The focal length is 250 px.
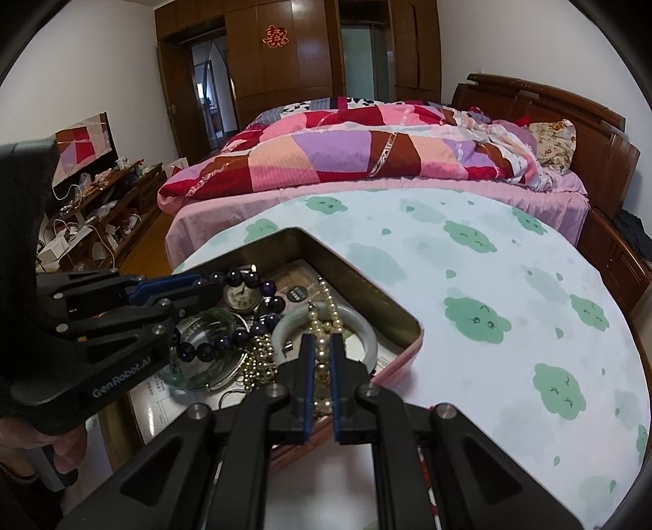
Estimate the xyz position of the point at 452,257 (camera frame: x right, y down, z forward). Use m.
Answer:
(0.142, -0.023, 0.237)

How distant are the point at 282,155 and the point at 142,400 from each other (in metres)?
0.761

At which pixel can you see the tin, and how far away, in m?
(401, 310), 0.146 m

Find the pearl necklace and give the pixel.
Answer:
[322, 354]

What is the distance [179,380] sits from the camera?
14.2cm

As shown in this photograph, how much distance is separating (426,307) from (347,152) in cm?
67.1

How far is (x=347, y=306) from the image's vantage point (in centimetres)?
20.0

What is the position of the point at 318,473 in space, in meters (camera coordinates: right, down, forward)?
(0.000, 0.116, 0.114)

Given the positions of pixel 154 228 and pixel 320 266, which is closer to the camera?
pixel 320 266

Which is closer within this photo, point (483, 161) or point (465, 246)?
point (465, 246)

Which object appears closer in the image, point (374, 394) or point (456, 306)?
point (374, 394)

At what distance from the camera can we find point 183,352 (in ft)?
0.467

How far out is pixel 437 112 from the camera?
996mm

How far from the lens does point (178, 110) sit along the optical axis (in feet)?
7.818

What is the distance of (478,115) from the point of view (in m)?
1.326

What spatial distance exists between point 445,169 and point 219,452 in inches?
36.67

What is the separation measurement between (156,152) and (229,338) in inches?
121.61

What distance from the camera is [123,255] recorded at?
1376 millimetres

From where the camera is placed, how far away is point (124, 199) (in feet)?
4.518
